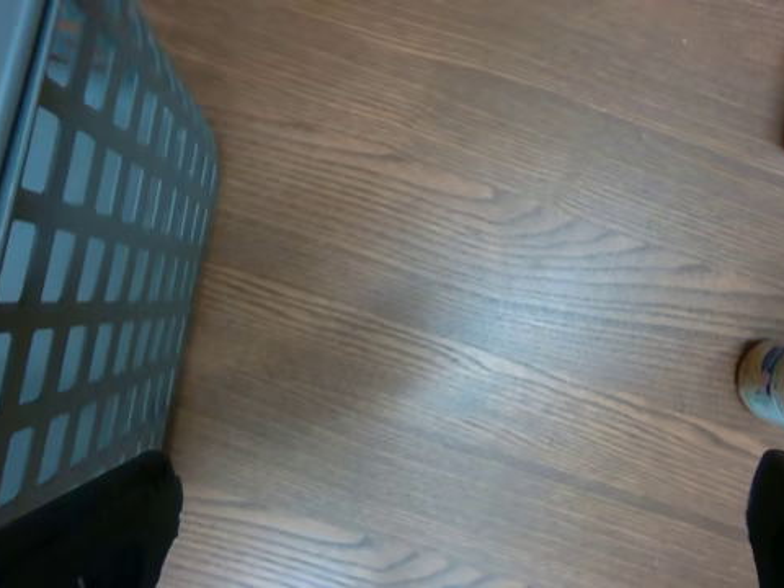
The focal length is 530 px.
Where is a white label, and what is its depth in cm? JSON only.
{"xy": [768, 365], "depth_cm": 39.1}
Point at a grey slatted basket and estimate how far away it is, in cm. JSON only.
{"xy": [67, 155], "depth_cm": 17.2}
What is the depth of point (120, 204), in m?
0.224
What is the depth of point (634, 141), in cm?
42.5
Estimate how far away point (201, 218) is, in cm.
35.6
